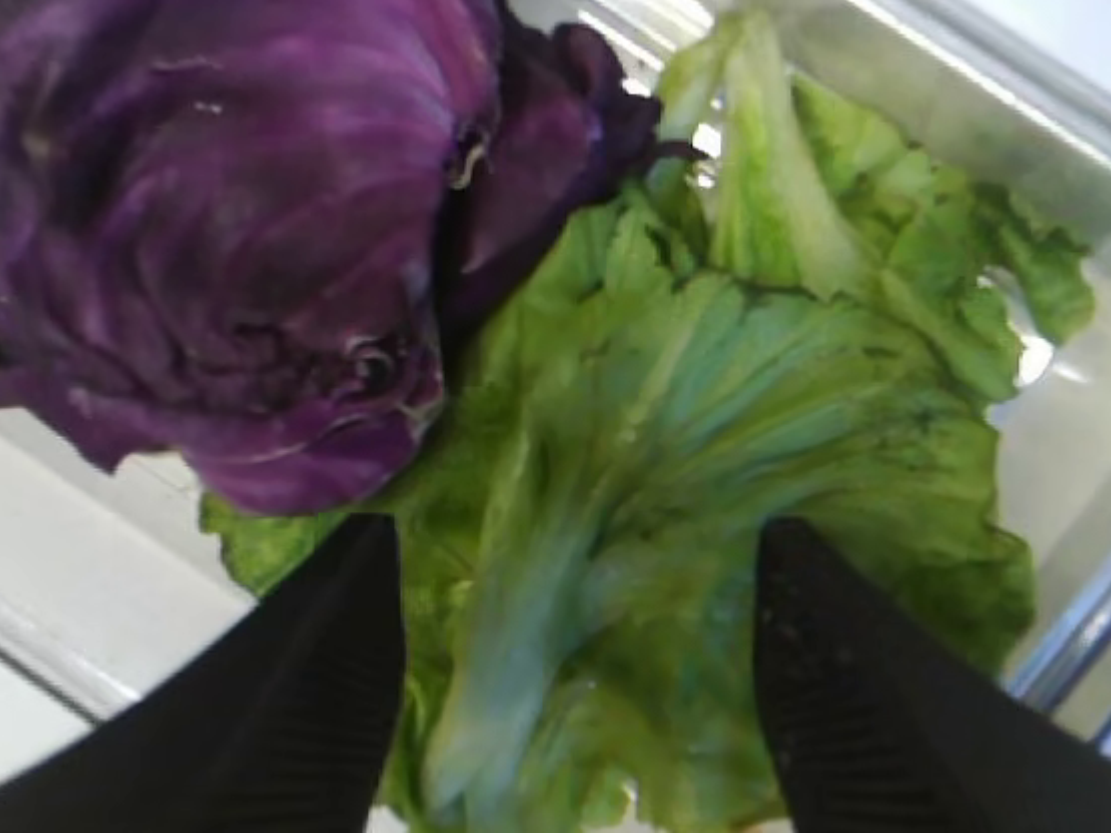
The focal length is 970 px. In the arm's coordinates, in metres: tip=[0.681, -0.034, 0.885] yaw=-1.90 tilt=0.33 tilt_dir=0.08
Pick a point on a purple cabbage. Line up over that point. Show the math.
Purple cabbage: at (257, 143)
Where the gripper would land: (596, 541)
Gap right in the picture ≈ -0.046 m
Gap up in the picture ≈ 0.056 m
Picture right, in the arm's axes = (cos(yaw), sin(yaw)) = (cos(-1.90), sin(-1.90)) = (-0.323, -0.946)
Picture up, in the arm's axes = (-sin(yaw), cos(yaw)) = (0.946, -0.323)
Move = gap right · picture right + gap up · picture up = -0.046 · (-0.323, -0.946) + 0.056 · (0.946, -0.323) = (0.068, 0.025) m
New position = tip + move = (0.681, -0.034) + (0.068, 0.025) = (0.749, -0.009) m
Length of the move = √(0.068² + 0.025²) = 0.072 m
Lined up before moving (within 0.02 m)? 0.072 ≥ 0.02, so no
